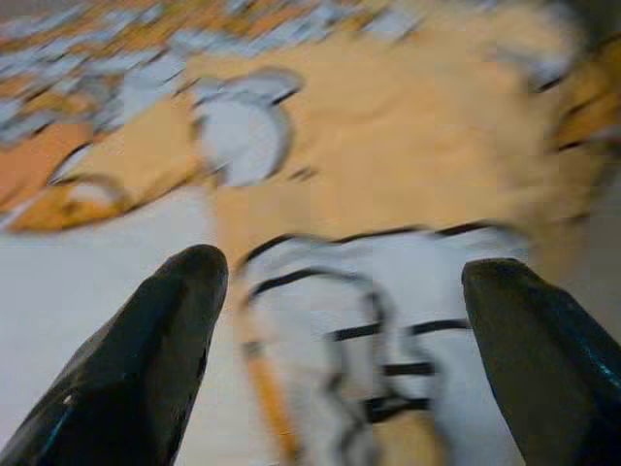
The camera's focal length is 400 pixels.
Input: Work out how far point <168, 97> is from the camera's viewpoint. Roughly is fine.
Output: Point <168, 97> sits about 0.46 m away.
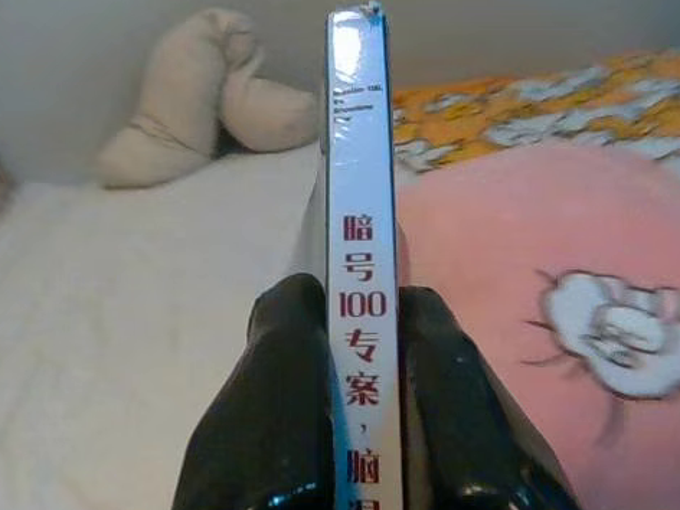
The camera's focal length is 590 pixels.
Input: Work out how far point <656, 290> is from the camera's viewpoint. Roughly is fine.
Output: Point <656, 290> sits about 0.33 m away.
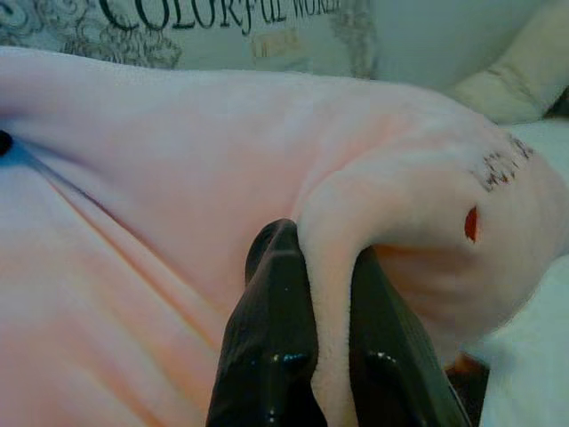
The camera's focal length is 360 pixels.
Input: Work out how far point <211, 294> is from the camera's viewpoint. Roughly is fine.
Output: Point <211, 294> sits about 0.11 m away.
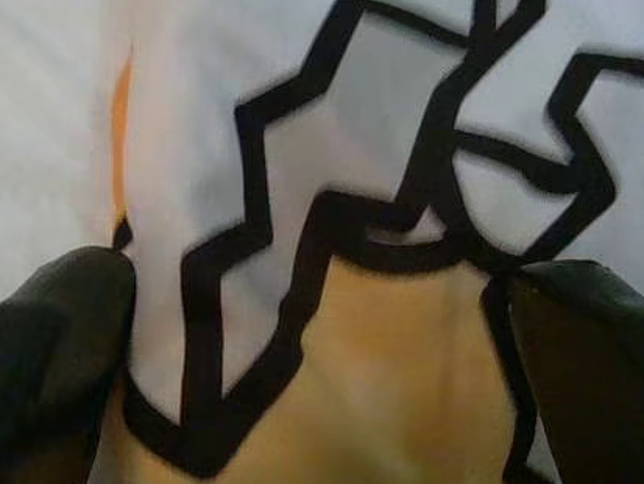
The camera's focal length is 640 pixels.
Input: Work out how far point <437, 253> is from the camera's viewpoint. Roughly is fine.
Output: Point <437, 253> sits about 0.10 m away.
